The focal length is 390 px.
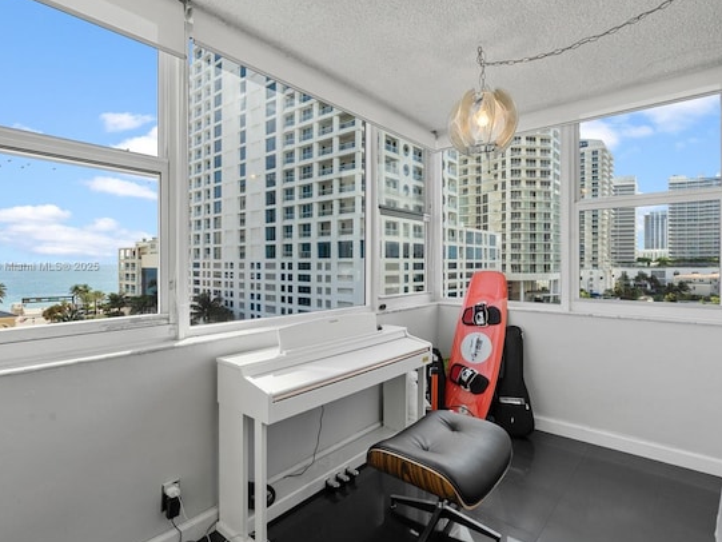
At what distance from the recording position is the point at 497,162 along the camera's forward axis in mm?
3479

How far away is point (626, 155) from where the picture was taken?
9.39ft

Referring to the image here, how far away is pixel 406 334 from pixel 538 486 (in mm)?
1196

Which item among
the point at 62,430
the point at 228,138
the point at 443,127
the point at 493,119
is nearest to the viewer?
the point at 62,430

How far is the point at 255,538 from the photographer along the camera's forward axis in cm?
175

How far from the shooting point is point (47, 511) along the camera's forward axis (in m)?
1.43

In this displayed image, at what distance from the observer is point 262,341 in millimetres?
2164

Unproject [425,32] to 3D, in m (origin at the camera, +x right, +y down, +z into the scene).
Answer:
(0.34, -1.29, 2.09)

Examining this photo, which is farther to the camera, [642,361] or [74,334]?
[642,361]

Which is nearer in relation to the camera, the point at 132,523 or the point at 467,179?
the point at 132,523

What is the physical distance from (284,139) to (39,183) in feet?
4.35

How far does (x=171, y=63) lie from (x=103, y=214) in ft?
2.61

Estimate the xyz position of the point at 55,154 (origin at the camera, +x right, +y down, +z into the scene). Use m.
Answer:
(-1.23, -0.47, 1.54)

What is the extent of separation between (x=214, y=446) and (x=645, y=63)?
334 cm

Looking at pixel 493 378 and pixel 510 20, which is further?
pixel 493 378

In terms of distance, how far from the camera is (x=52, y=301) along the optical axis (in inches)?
62.0

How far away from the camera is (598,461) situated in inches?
104

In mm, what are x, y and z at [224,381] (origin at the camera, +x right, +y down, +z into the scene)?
(-655, 528, 1864)

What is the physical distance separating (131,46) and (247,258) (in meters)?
1.16

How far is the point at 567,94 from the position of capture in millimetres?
2849

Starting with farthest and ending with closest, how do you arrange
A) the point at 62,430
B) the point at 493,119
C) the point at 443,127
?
the point at 443,127 → the point at 493,119 → the point at 62,430

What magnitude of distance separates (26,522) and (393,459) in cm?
140

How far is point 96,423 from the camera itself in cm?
154
